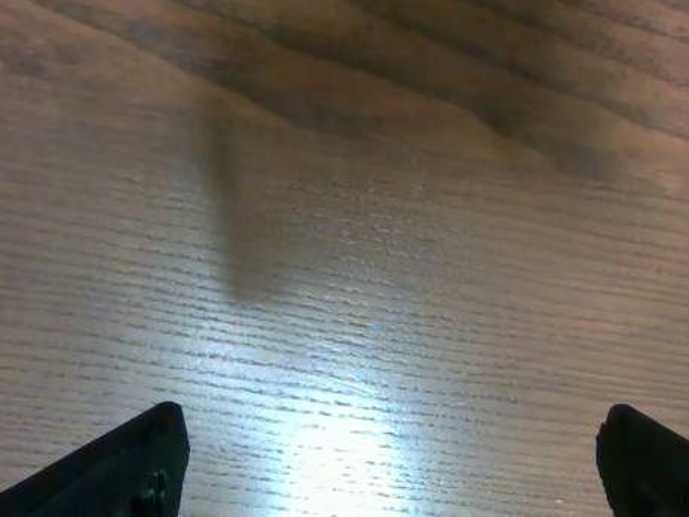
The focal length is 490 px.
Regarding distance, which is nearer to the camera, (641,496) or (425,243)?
(641,496)

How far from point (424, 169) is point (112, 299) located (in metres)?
0.103

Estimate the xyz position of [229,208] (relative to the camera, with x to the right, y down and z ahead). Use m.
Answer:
(-0.034, -0.015, 0.151)

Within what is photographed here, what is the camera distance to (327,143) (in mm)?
147

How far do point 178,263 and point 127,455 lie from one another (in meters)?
0.079

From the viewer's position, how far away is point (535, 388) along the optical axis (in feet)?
0.543

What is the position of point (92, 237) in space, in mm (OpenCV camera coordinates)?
(-74, -6, 152)

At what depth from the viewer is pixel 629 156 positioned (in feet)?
0.490

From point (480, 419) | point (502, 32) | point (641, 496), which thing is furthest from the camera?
point (480, 419)

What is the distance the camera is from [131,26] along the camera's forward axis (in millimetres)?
140

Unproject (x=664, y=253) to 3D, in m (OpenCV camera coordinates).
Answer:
(0.109, -0.002, 0.156)

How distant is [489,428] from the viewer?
168 mm

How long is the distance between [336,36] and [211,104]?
0.134 ft

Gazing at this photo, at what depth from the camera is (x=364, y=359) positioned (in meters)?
0.162

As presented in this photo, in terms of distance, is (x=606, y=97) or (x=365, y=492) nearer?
(x=606, y=97)

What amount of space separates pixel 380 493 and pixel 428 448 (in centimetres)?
2.4

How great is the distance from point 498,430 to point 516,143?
0.099 m

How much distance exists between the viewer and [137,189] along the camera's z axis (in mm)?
149

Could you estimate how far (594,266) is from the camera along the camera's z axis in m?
0.157

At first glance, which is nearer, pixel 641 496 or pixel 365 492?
pixel 641 496

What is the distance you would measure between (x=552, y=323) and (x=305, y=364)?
84 mm

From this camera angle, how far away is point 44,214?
15.0 cm

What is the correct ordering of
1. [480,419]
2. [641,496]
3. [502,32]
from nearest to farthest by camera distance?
[641,496]
[502,32]
[480,419]
